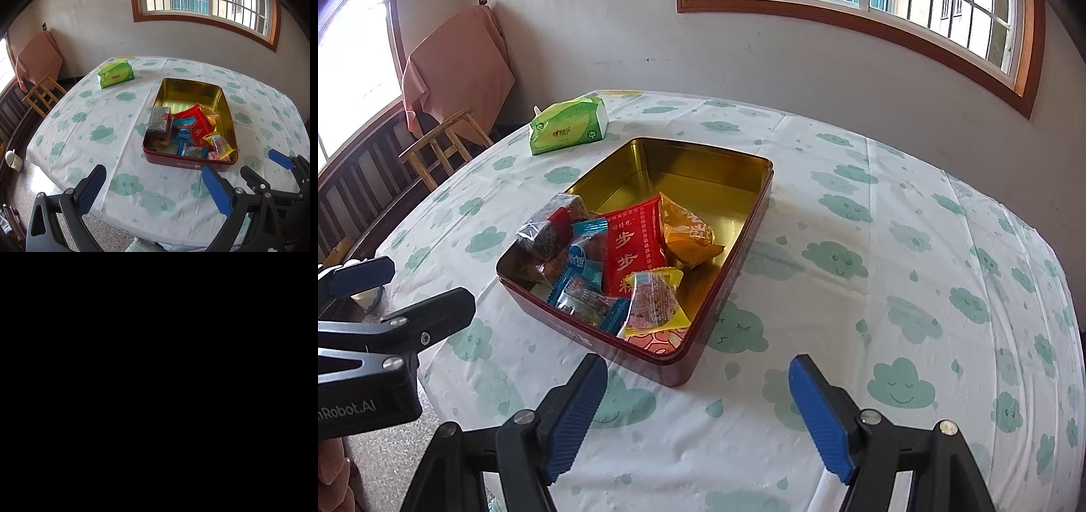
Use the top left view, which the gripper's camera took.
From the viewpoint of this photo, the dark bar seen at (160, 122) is 207 mm away.
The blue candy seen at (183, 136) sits 206 mm from the camera.
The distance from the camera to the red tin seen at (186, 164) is 199 mm.
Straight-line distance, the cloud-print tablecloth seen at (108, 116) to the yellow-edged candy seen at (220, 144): 280 mm.
